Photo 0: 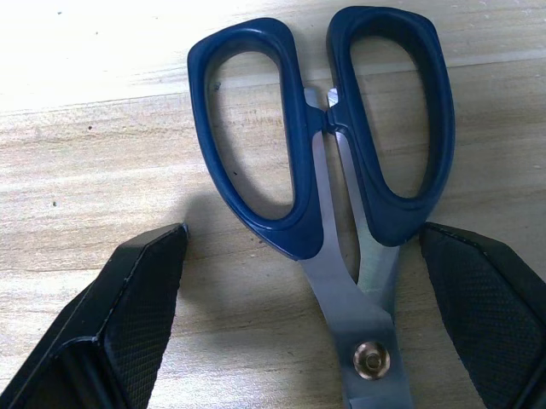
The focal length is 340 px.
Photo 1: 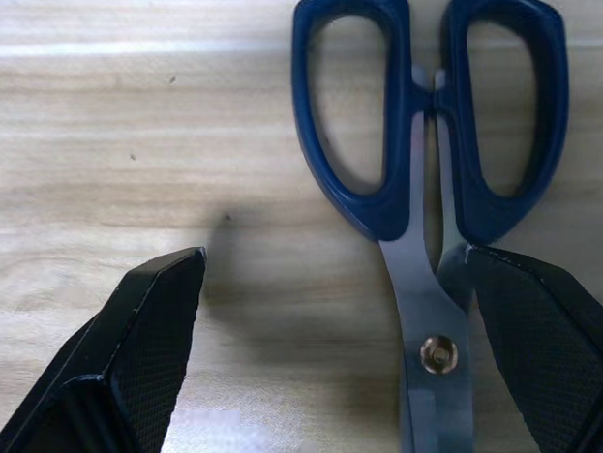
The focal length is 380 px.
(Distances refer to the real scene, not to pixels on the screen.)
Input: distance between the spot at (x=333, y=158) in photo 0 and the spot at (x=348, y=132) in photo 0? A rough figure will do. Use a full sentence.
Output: The distance of the spot at (x=333, y=158) in photo 0 from the spot at (x=348, y=132) in photo 0 is about 1 cm.
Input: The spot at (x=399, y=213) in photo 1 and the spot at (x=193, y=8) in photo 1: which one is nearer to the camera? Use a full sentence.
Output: Looking at the spot at (x=399, y=213) in photo 1 and the spot at (x=193, y=8) in photo 1, what sits nearer the lens is the spot at (x=399, y=213) in photo 1.
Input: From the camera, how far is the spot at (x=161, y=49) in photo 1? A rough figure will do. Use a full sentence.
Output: The photo places the spot at (x=161, y=49) in photo 1 at a depth of 12 cm.
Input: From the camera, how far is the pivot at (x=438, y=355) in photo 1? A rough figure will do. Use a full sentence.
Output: The camera depth at the pivot at (x=438, y=355) in photo 1 is 10 cm.
